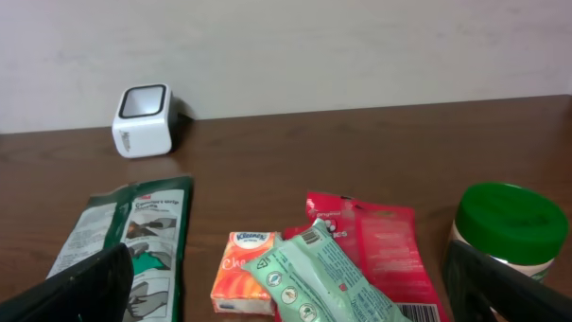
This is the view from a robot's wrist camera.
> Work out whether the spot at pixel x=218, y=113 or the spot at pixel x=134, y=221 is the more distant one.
In this photo, of the spot at pixel x=218, y=113 and the spot at pixel x=134, y=221, the more distant one is the spot at pixel x=218, y=113.
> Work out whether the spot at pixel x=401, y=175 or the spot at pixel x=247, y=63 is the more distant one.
In this photo, of the spot at pixel x=401, y=175 and the spot at pixel x=247, y=63, the more distant one is the spot at pixel x=247, y=63.
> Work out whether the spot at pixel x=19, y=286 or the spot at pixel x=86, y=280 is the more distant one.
In this photo, of the spot at pixel x=19, y=286 and the spot at pixel x=86, y=280, the more distant one is the spot at pixel x=19, y=286.
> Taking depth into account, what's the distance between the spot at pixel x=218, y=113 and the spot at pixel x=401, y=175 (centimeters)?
From the spot at pixel x=218, y=113 to the spot at pixel x=401, y=175 it is 37.0 centimeters.
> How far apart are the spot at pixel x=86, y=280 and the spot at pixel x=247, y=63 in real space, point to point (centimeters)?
Measured point to point, the spot at pixel x=86, y=280 and the spot at pixel x=247, y=63 are 52.6 centimeters apart.
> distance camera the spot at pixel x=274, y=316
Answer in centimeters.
The z-distance from the camera to the spot at pixel x=274, y=316 is 25.5 centimeters.
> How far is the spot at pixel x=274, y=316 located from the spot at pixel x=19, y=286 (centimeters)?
Measured in 3D, the distance from the spot at pixel x=274, y=316 to the spot at pixel x=19, y=286 is 26.2 centimeters.
